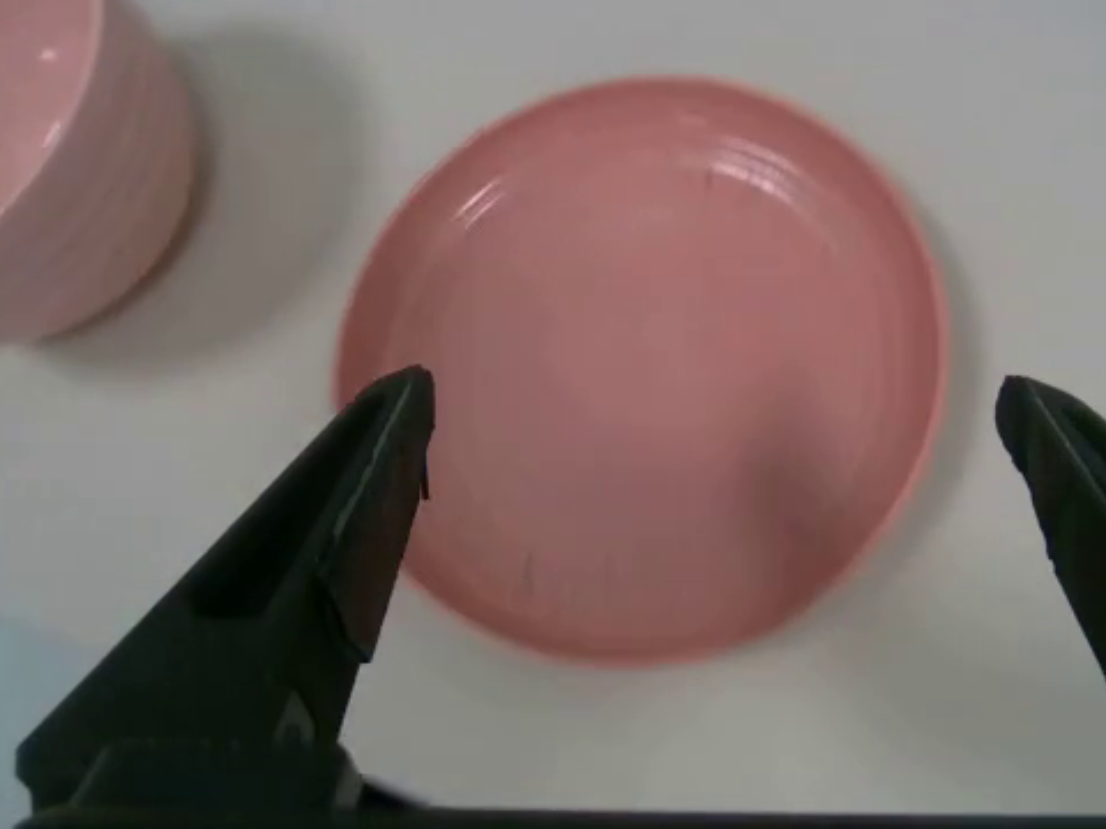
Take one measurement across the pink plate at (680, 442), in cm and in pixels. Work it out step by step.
Physical size ≈ 18.9 cm
Opposite edges: (539, 104), (761, 635)
Apparent size = √((761 − 539)² + (635 − 104)²) = 576 px
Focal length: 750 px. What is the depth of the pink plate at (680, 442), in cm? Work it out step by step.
Depth = focal length × physical size / apparent size = 750 × 18.9 / 576 = 24.6 cm
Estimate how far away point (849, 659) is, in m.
0.211
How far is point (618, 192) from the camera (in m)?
0.264
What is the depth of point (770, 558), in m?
0.218
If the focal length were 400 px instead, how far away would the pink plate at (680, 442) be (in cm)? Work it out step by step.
Depth = focal length × physical size / apparent size = 400 × 18.9 / 576 = 13.1 cm
